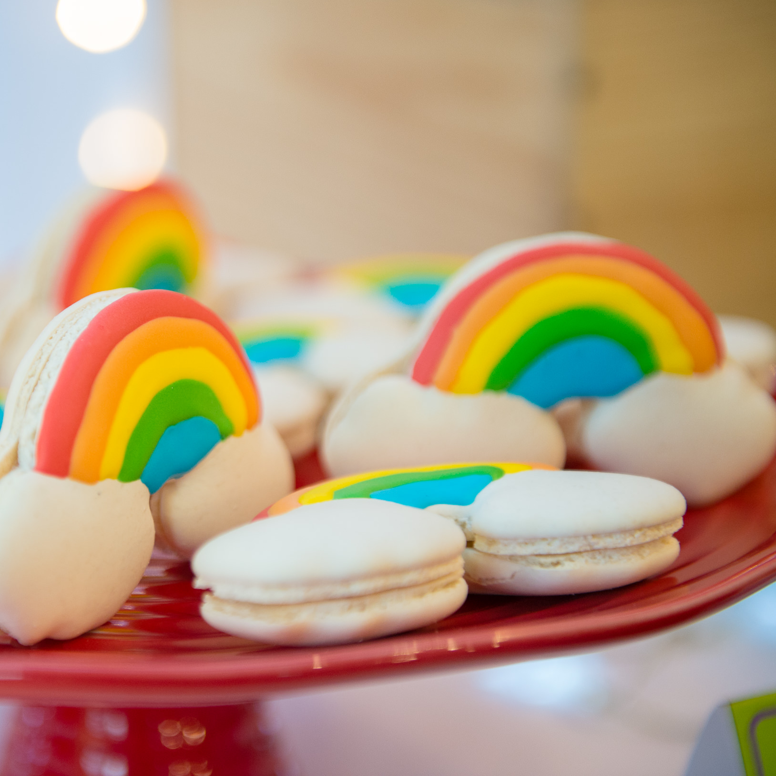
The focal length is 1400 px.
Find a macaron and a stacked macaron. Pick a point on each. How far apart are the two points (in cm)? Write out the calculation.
Macaron: at (106, 465), depth ≈ 20.2 cm
Stacked macaron: at (424, 542), depth ≈ 18.9 cm
Gap across the image ≈ 4.5 cm
Depth gap = 20.2 - 18.9 = 1.3 cm
Distance = sqrt(gap across the image^2 + depth gap^2) = sqrt(4.5^2 + 1.3^2) = 4.7 cm
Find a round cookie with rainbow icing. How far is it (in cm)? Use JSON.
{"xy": [565, 358], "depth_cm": 24.5}
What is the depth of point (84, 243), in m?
0.317
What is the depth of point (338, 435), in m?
0.255
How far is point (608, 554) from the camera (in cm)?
19.9
